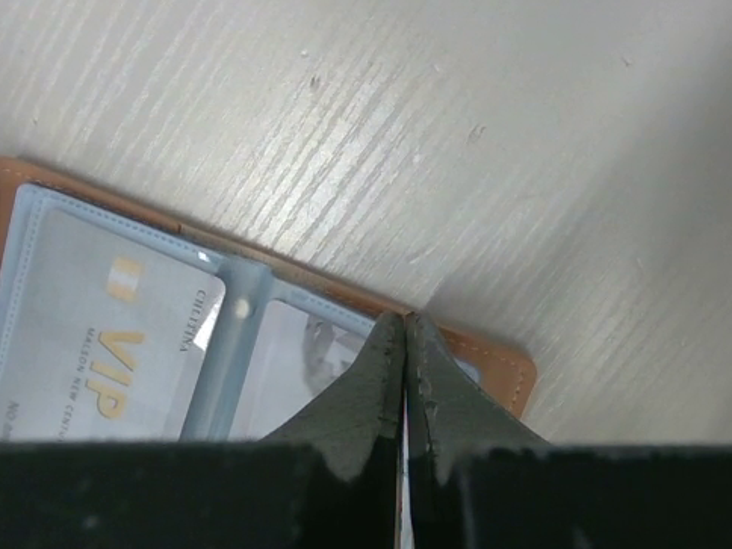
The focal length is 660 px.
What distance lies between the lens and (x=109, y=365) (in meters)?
0.182

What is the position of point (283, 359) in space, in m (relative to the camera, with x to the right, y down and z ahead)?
(-0.021, 0.021, 0.169)

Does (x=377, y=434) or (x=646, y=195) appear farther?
(x=646, y=195)

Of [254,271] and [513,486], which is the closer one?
[513,486]

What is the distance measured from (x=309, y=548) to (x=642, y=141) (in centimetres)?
14.1

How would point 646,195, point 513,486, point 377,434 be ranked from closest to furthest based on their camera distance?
point 513,486 < point 377,434 < point 646,195

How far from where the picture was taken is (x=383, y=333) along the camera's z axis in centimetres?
12.7

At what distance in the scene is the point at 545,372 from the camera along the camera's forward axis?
16.7 centimetres

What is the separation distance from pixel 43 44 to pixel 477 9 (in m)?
0.117

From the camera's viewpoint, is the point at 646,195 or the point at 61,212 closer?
the point at 646,195

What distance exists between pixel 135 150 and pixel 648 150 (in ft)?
0.436

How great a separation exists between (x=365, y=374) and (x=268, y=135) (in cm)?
8.9

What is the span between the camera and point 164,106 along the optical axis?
176 millimetres

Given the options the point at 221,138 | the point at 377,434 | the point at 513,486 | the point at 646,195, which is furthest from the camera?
the point at 221,138

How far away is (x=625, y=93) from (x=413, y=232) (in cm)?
6.1

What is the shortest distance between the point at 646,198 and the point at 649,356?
0.039m

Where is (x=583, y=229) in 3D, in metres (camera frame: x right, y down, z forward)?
(0.054, -0.011, 0.158)

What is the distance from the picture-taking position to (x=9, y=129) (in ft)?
0.614

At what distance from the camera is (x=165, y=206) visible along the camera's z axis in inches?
7.15

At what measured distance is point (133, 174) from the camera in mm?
182

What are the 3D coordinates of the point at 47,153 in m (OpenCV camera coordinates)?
(-0.088, -0.034, 0.186)

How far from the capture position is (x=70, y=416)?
0.614 feet

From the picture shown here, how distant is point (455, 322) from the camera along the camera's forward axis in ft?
0.556
